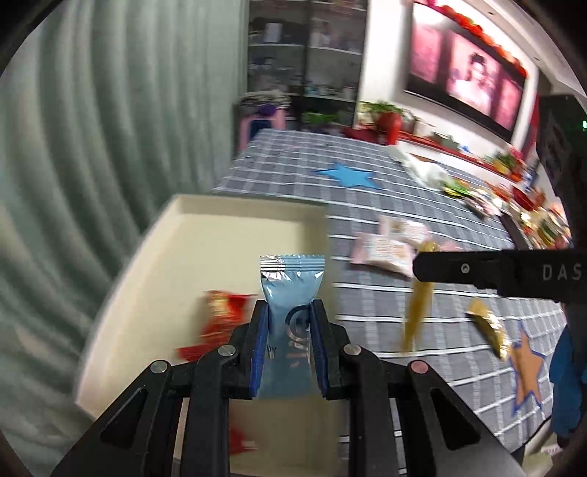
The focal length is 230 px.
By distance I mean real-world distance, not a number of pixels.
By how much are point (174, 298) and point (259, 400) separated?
0.421 ft

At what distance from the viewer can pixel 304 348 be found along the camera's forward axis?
0.374 ft

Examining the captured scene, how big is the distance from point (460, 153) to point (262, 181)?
238.5 cm

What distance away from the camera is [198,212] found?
0.291m

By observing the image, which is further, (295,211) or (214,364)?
(295,211)

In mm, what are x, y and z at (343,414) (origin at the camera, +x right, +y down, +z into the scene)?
(43, 128, 138)

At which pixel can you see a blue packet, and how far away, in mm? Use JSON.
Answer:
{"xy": [289, 294], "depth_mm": 123}

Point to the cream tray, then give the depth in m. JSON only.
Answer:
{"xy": [205, 235], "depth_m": 0.268}

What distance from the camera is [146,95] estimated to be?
0.404 metres

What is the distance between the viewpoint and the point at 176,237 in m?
0.262

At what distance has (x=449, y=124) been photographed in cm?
165.2

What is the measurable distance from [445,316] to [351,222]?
17.9 centimetres

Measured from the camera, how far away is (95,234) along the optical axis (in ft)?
1.209

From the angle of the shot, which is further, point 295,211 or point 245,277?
point 295,211

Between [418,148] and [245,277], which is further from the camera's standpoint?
[418,148]

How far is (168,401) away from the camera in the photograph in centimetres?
5.4

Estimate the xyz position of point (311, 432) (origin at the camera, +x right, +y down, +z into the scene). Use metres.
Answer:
(0.018, 0.136, 0.128)

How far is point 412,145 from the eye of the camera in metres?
1.678

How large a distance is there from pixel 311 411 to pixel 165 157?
2.421 ft
